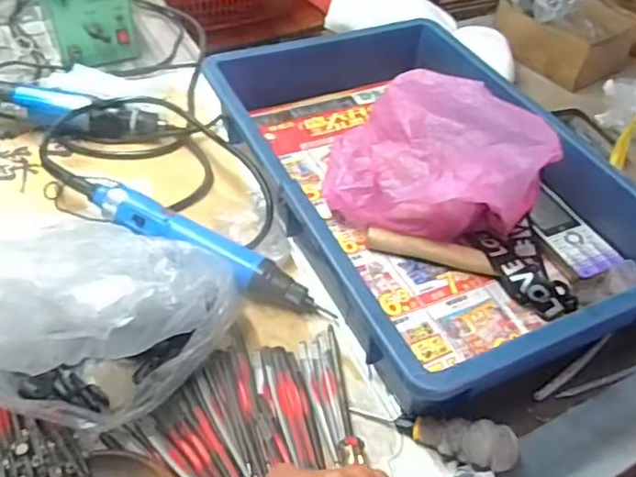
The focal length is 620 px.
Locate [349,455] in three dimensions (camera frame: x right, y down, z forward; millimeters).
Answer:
(21, 147, 421)

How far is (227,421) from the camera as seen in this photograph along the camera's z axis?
0.437m

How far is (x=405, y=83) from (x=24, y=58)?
1.582 ft

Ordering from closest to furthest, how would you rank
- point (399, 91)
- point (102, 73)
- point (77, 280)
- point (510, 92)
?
point (77, 280)
point (399, 91)
point (510, 92)
point (102, 73)

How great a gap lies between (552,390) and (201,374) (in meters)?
0.269

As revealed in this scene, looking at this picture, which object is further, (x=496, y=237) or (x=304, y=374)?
(x=496, y=237)

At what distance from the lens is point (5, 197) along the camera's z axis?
58.8 centimetres

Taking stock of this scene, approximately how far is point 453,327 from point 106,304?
278 mm

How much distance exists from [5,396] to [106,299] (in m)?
0.103

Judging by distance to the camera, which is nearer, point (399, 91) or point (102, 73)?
point (399, 91)

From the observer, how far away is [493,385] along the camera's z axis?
0.450 m

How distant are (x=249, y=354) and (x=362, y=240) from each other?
0.505ft

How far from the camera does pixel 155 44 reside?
0.802 m

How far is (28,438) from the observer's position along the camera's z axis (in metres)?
0.409

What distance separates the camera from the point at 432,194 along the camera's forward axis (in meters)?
0.512

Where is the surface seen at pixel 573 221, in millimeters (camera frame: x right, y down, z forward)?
(241, -16, 588)

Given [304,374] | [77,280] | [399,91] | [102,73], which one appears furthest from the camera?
[102,73]

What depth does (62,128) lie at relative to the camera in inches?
24.67

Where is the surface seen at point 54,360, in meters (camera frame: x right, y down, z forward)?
(-0.167, 0.077, 0.394)

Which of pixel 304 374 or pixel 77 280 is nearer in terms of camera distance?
pixel 77 280

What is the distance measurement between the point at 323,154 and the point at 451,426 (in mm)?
327

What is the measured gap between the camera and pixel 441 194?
0.507m

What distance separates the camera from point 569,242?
1.863ft
